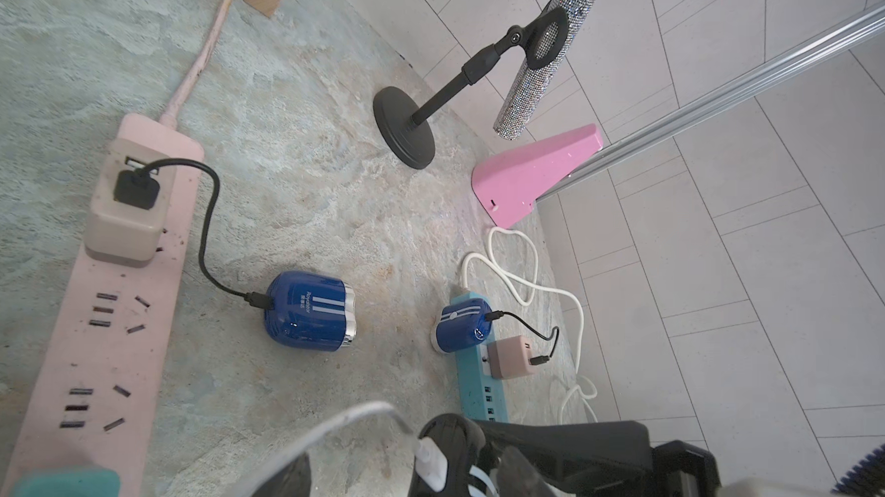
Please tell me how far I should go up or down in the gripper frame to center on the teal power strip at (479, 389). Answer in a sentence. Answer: The up/down move of the end effector in its own frame that lines it up with the teal power strip at (479, 389) is 7.9 in down.
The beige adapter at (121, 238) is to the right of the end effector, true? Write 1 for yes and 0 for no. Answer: 0
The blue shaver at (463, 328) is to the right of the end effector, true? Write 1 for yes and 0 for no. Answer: 1
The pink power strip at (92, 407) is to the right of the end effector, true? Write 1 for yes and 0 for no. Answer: 0
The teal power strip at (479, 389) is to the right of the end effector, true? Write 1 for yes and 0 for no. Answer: 1
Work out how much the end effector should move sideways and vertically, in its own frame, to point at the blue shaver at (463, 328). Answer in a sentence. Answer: The in-plane displacement from the gripper axis to the blue shaver at (463, 328) amounts to 2.5 in right and 5.0 in down.
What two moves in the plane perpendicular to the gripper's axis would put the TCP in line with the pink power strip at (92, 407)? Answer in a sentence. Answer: To center the pink power strip at (92, 407) on the tool axis, the gripper moves 5.9 in left and 1.5 in down.
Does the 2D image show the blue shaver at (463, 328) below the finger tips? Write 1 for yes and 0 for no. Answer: 0.
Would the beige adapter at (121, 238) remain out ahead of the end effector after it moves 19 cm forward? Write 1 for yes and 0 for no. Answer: 0
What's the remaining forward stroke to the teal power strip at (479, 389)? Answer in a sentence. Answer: In the gripper's forward direction, the gap from the tips to the teal power strip at (479, 389) measures 8.8 in.
